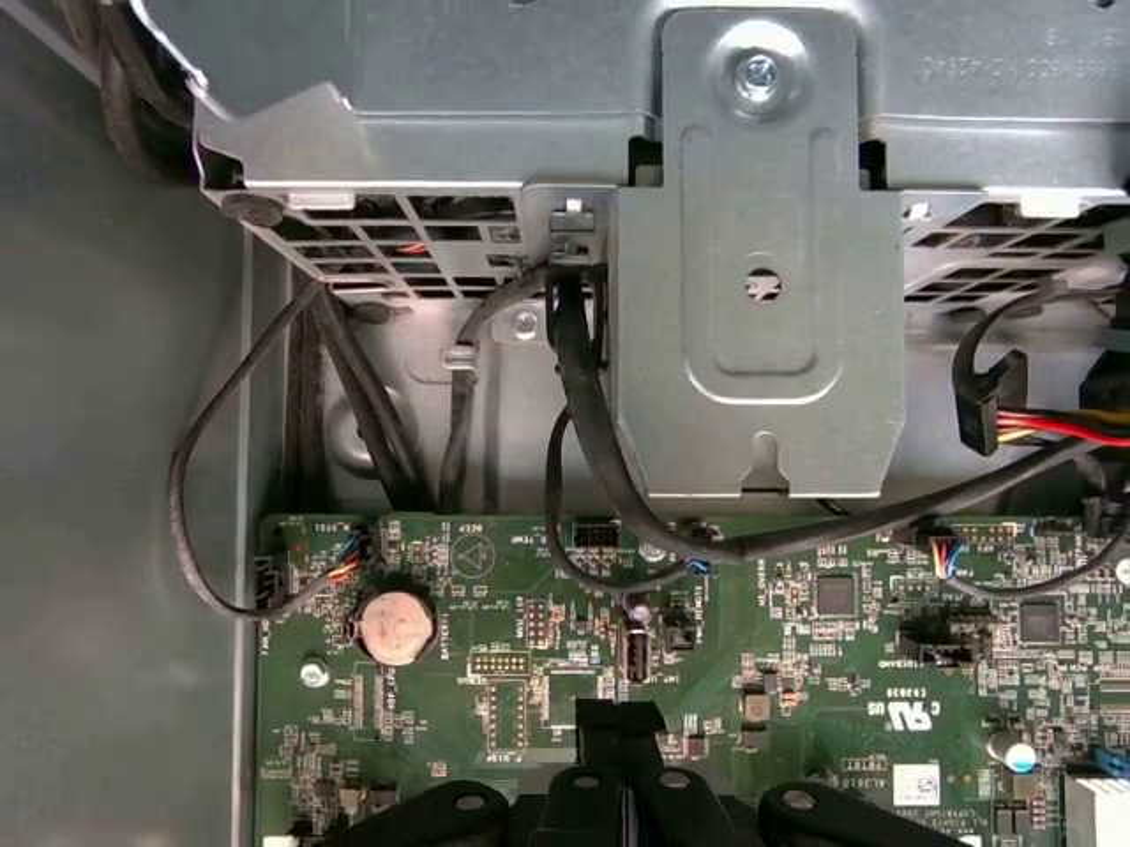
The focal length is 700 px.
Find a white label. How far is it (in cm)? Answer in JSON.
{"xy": [915, 780], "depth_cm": 19.4}
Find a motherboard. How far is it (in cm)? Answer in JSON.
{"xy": [830, 666], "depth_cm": 19.6}
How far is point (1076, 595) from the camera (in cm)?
19.7
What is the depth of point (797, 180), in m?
0.117
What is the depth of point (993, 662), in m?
0.196
